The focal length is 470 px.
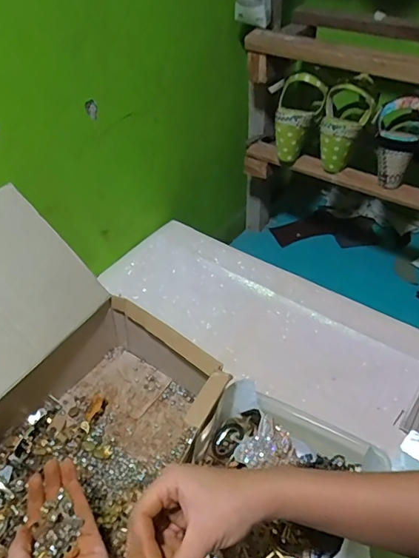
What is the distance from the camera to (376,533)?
0.34 m

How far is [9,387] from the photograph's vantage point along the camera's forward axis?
1.709ft

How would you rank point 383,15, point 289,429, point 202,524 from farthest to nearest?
point 383,15, point 289,429, point 202,524

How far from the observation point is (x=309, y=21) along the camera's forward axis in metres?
0.87

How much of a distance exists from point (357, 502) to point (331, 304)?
40.8cm

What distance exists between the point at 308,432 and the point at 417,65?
0.52 meters

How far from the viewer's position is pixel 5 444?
0.55 meters

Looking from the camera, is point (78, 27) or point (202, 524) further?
point (78, 27)

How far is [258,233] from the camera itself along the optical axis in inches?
42.57

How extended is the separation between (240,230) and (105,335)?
53.9 centimetres

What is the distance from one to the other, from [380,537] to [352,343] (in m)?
0.36

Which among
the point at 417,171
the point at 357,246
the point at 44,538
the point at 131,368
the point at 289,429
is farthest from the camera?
the point at 357,246

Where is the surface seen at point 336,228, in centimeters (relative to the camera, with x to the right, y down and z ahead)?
(30.9, -12.3, 113.7)

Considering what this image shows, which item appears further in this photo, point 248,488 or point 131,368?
point 131,368

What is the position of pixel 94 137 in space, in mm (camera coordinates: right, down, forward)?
(-165, -203, 668)

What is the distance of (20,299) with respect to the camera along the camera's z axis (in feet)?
1.83

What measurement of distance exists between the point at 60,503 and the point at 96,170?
0.46m

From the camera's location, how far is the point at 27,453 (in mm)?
545

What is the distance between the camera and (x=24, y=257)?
570 mm

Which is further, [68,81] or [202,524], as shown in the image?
[68,81]

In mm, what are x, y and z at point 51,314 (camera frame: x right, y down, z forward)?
(-193, 43, 568)

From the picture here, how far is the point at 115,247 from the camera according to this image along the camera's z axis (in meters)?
0.81

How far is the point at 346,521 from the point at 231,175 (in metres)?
0.83
